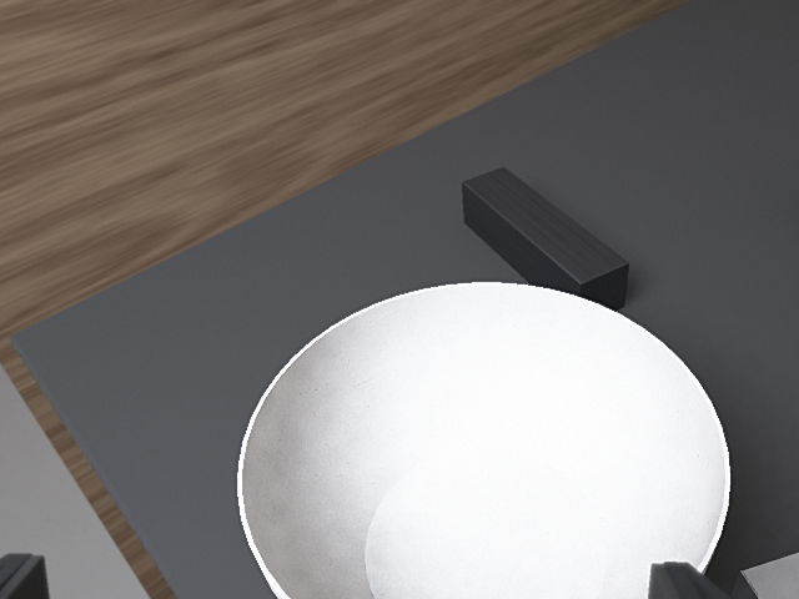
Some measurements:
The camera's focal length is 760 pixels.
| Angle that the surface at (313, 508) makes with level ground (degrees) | 56° |
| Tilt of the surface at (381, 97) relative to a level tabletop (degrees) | 90° |
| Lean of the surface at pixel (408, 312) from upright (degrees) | 4° |
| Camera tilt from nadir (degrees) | 50° |
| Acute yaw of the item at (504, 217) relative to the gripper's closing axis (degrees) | 61° |
